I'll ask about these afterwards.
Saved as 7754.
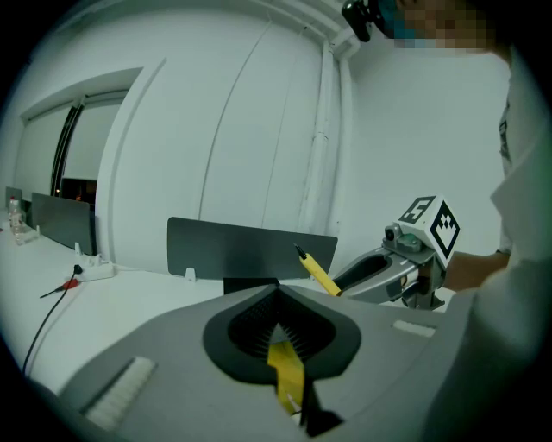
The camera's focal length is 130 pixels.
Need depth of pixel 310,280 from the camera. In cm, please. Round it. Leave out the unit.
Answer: 66
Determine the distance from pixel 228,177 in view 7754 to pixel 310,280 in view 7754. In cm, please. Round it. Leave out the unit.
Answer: 68
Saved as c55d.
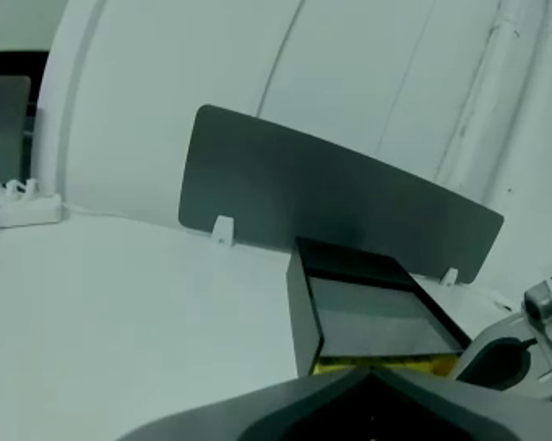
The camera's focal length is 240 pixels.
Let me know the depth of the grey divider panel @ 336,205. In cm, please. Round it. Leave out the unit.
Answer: 51
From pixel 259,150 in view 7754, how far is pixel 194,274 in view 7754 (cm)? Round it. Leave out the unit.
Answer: 64
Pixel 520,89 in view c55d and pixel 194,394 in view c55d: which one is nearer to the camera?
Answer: pixel 194,394 in view c55d
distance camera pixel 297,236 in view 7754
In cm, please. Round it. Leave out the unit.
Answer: 60
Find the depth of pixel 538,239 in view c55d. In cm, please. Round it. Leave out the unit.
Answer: 51
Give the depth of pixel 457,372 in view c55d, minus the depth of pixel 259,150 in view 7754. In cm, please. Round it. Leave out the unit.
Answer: -45
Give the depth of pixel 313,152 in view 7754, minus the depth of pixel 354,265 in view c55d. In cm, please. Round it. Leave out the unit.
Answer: 27
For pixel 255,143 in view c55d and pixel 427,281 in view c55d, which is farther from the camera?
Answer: pixel 427,281 in view c55d
